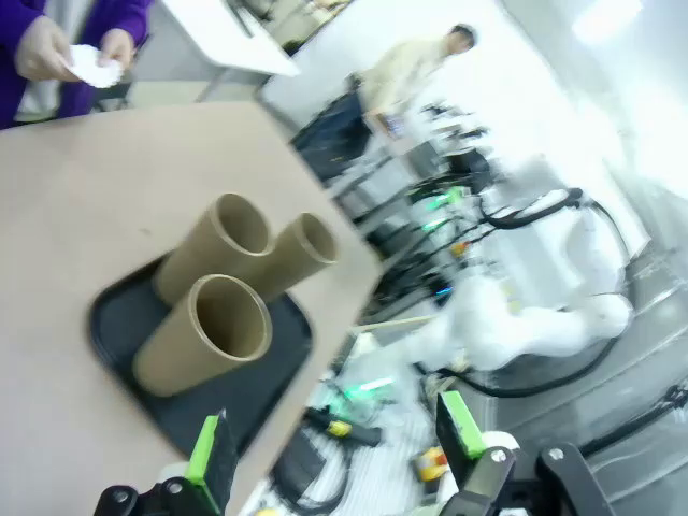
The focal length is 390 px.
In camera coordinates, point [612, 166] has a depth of 3.0 m.
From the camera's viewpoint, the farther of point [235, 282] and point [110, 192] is point [110, 192].
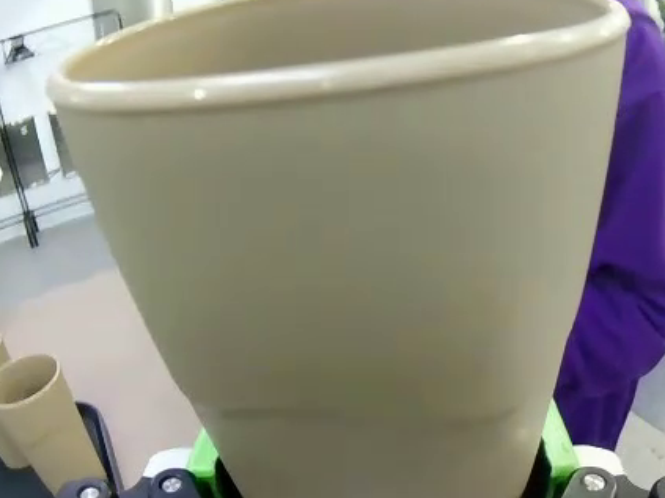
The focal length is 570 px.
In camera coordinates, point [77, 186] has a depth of 4.0 m.
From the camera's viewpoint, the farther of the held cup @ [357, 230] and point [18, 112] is point [18, 112].
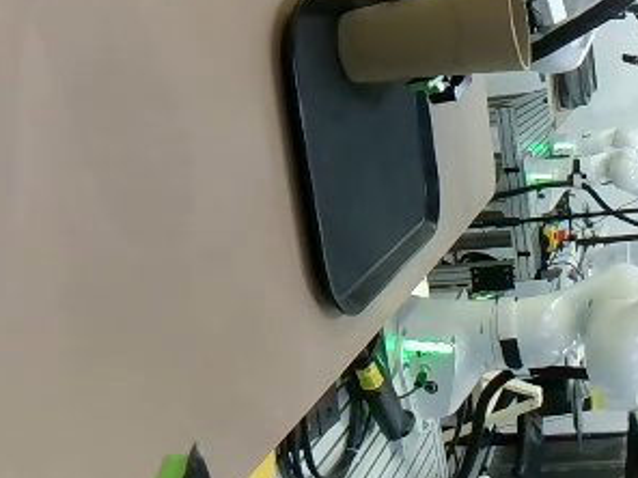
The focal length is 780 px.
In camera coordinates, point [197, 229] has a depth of 0.5 m.
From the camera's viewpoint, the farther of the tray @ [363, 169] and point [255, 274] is the tray @ [363, 169].
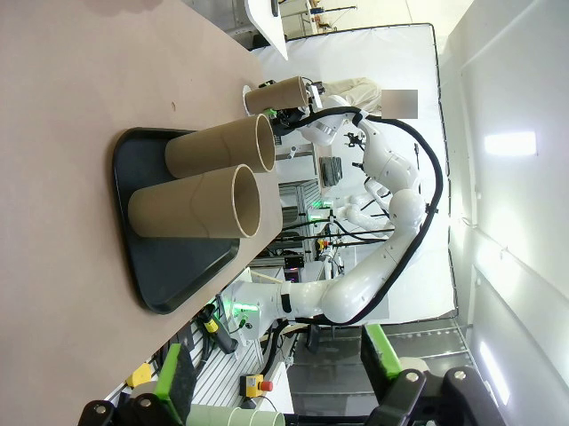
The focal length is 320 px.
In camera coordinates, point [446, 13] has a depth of 3.3 m.
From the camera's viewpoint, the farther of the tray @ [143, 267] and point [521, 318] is point [521, 318].
